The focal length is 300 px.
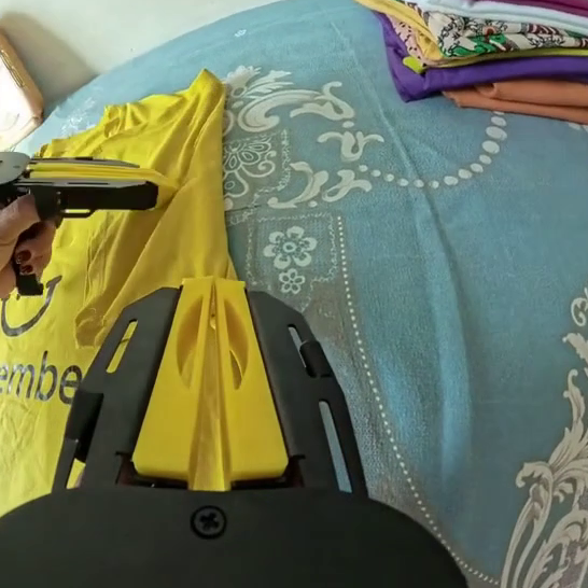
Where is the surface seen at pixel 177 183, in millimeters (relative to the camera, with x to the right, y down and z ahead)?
(-109, -109, 266)

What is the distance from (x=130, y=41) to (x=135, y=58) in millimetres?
51

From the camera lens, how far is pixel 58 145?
16.26 inches

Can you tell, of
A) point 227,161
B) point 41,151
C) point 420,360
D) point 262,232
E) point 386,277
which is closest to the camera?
point 420,360

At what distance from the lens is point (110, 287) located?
0.801ft

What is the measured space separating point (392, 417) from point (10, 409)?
35.9cm

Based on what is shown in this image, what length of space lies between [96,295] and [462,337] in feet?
0.990

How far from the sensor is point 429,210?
21.8 cm

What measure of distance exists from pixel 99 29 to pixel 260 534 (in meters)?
0.897

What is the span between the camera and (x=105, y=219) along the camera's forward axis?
0.291 meters

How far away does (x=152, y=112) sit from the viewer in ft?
1.151

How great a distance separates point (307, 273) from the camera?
0.217m

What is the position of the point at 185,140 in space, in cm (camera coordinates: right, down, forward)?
(-11.4, -17.5, 29.9)

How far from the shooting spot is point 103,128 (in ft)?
1.252

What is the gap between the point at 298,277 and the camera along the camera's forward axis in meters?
0.217

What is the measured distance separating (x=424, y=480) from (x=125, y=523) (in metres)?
0.163

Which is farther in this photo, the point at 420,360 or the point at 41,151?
the point at 41,151

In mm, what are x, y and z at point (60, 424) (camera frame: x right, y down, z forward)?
(-197, 121, 196)

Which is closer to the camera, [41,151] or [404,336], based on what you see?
[404,336]

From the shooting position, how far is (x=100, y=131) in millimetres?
382

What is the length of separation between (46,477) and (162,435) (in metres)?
0.249

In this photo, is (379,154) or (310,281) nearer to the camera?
(310,281)

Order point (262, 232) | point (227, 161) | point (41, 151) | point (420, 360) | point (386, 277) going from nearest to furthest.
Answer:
point (420, 360) < point (386, 277) < point (262, 232) < point (227, 161) < point (41, 151)
